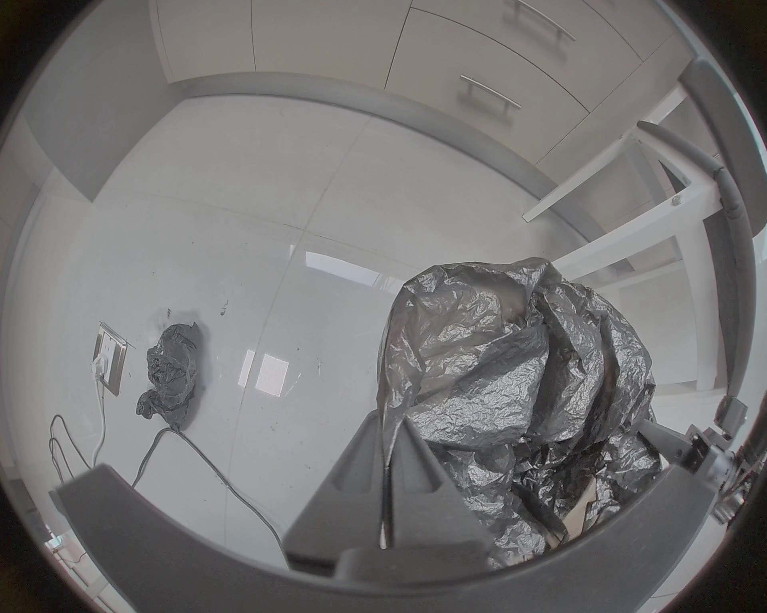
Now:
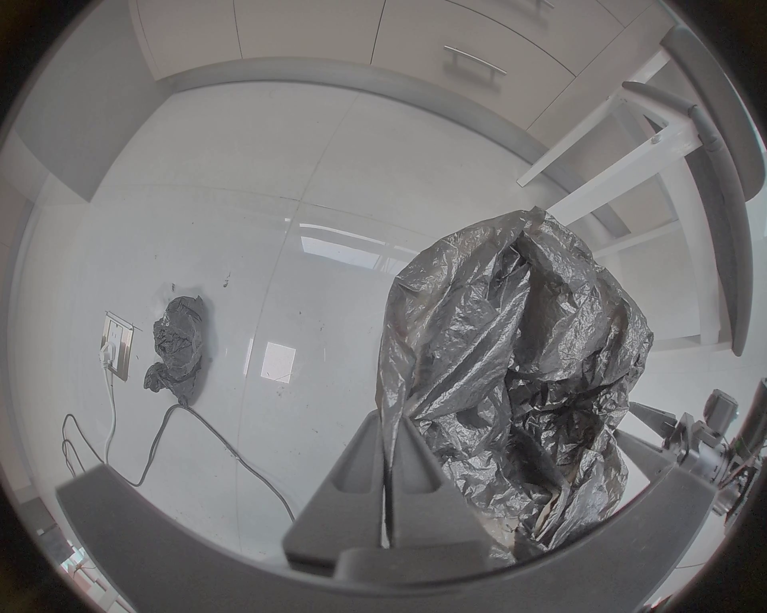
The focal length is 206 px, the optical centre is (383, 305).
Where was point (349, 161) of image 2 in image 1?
[357, 189]
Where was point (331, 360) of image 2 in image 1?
[328, 398]
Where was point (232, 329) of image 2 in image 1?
[228, 358]
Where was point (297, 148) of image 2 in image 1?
[305, 171]
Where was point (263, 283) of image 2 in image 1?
[261, 313]
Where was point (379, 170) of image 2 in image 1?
[387, 201]
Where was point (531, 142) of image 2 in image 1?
[539, 177]
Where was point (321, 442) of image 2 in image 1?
[314, 477]
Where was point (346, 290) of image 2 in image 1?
[347, 327]
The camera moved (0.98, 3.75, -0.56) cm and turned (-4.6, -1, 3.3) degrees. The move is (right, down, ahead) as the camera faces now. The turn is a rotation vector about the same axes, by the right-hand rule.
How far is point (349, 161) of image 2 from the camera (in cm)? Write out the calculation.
In image 1: (357, 189)
Lens distortion: too large to triangulate
Estimated depth: about 38.6 cm
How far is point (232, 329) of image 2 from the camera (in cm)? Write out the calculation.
In image 1: (228, 358)
Lens distortion: too large to triangulate
Estimated depth: about 29.3 cm
